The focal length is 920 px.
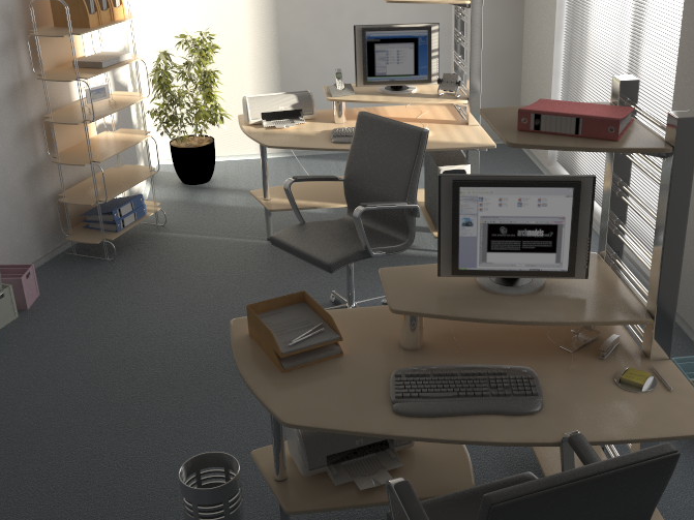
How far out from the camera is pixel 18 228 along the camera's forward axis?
216 inches

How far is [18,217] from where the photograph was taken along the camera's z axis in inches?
216

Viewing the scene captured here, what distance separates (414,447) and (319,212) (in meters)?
3.13

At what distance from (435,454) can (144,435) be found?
1376 millimetres

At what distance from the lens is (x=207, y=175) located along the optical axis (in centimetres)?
689

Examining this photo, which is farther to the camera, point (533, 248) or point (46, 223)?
point (46, 223)

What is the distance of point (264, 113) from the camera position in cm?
575

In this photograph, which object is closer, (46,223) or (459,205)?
(459,205)

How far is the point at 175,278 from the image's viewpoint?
544 cm

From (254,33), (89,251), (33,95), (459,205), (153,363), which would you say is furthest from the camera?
(254,33)

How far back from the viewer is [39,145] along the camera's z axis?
5.58m

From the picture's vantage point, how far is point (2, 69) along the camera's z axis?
5220 millimetres

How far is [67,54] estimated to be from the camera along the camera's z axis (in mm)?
5611

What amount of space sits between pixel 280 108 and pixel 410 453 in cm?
293

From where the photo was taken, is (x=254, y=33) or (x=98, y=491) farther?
(x=254, y=33)

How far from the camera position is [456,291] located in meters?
3.19

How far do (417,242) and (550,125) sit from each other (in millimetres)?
2962

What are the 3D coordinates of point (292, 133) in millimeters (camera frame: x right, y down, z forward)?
(-327, -756, 5509)

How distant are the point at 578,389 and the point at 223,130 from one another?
4989mm

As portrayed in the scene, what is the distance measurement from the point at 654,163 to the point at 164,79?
14.3 feet

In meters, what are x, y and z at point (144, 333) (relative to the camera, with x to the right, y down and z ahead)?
(-1.06, 0.38, 4.85)

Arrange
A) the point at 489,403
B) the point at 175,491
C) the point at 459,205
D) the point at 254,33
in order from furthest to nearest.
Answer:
the point at 254,33
the point at 175,491
the point at 459,205
the point at 489,403

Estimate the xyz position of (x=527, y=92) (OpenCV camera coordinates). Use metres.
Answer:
(1.44, -1.34, 7.24)
